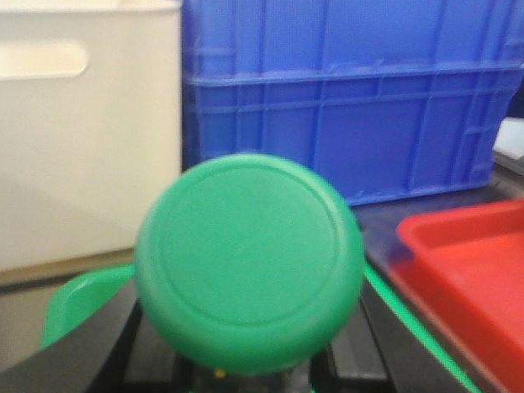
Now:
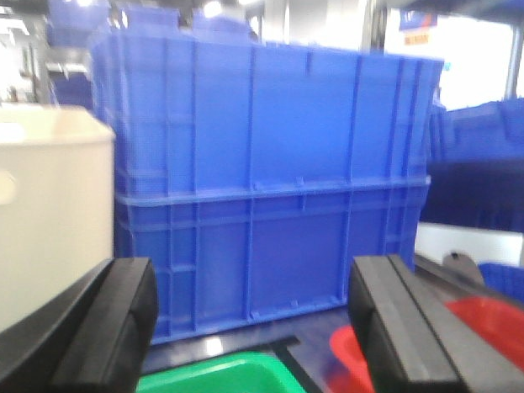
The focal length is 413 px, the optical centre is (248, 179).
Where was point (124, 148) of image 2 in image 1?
[192, 23]
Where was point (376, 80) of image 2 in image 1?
out of view
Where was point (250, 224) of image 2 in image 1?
[319, 109]
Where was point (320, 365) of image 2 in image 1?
[384, 250]
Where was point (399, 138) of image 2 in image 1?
[498, 13]
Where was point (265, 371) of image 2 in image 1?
hidden
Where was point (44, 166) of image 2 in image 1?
[113, 37]
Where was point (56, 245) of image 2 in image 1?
[129, 122]
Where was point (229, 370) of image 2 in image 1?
hidden
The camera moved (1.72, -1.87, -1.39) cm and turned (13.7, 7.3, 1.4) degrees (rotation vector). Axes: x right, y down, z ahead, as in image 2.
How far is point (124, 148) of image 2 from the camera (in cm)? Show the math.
Same point in image 1: (192, 23)
Lens distortion: small
Corrected for the turn = (192, 23) rotated by (-13.7, -7.3, -1.4) degrees = (139, 128)
Shift in y = 128 - 148 = -20 px
Pixels from centre = 128 - 179 = -51 px
Depth = (focal length * move down - pixels from centre * move ahead) / shift = (413 * (-1.87) - (-51) * (-1.39)) / (-20) = (-772.31 - 70.89) / (-20) = -843.2 / (-20) = 42.2 cm
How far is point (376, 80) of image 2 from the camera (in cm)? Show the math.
Same point in image 1: out of view, so can't triangulate
Depth by eye ~ 50.5 cm
